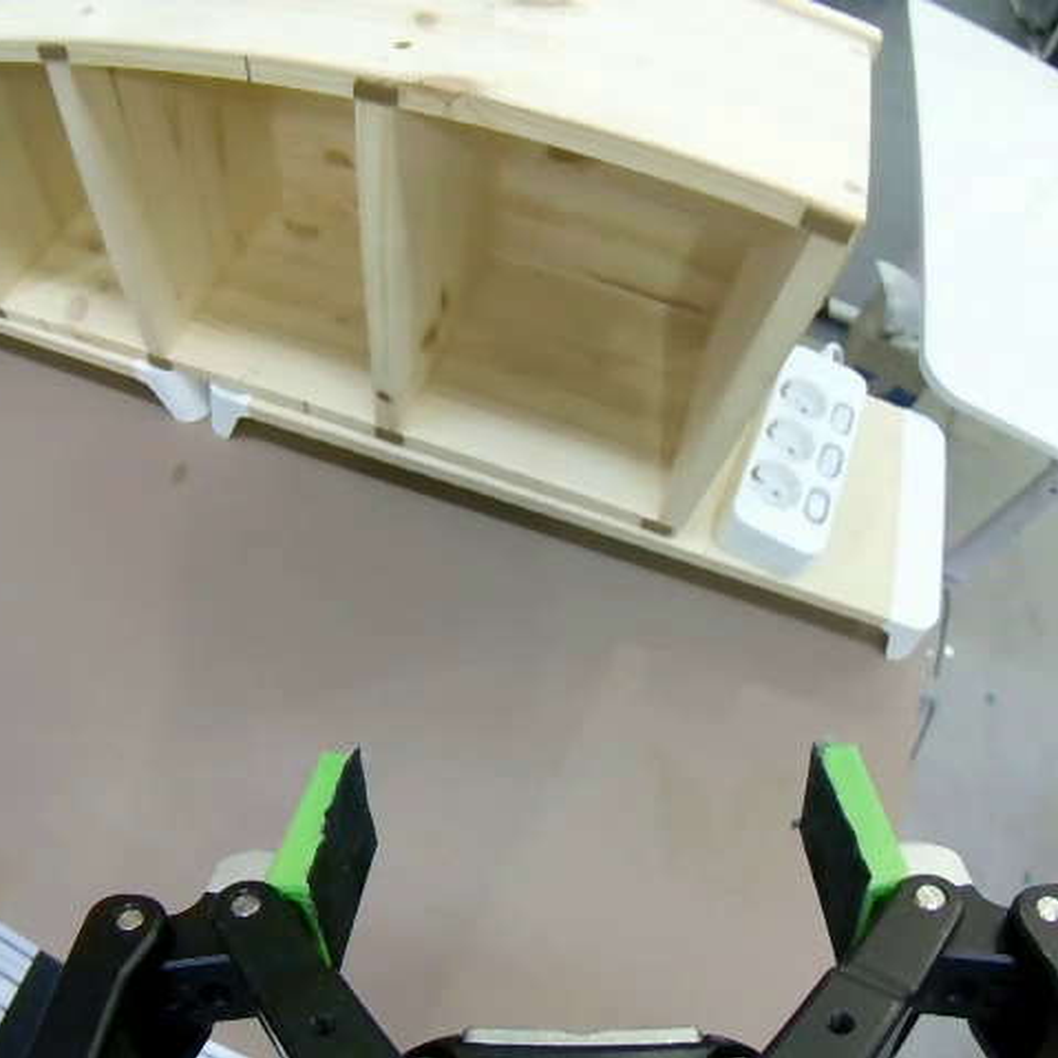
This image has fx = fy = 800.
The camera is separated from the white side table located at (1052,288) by 34.2 inches.
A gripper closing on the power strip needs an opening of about 2.7 inches.
